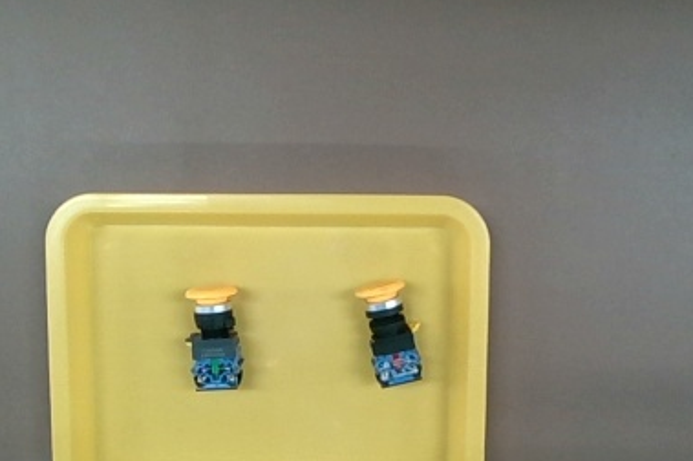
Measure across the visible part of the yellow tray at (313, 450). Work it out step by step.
True size: about 33.2 cm
Edge pixels: (52, 364), (485, 364)
Size in pixels = 485 - 52 = 433 px
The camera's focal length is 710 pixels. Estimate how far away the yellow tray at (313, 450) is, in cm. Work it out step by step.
Distance = focal length * true size / size in pixels = 710 * 33.2 / 433 = 54.4 cm
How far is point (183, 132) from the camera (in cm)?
55.1
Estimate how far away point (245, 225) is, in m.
0.557
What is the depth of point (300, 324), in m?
0.566
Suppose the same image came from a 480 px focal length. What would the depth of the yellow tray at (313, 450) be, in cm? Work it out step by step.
Distance = focal length * true size / size in pixels = 480 * 33.2 / 433 = 36.8 cm
